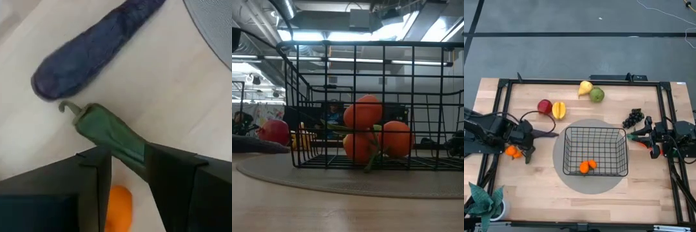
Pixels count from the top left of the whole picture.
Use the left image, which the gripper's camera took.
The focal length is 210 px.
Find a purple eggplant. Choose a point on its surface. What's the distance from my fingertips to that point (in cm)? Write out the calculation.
Where the fingertips would meet: at (126, 155), depth ≈ 11.0 cm
Purple eggplant: at (92, 48), depth ≈ 19.8 cm
Forward = object depth - fingertip depth = 19.8 - 11.0 = 8.8 cm
Right of the fingertips ≈ -2.4 cm
Down from the fingertips ≈ -8.5 cm
Total distance = √(forward² + right² + down²) = √(8.8² + (-2.4)² + (-8.5)²) = 12.5 cm
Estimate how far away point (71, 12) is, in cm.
21.7
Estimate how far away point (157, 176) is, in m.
0.081
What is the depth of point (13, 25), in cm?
21.4
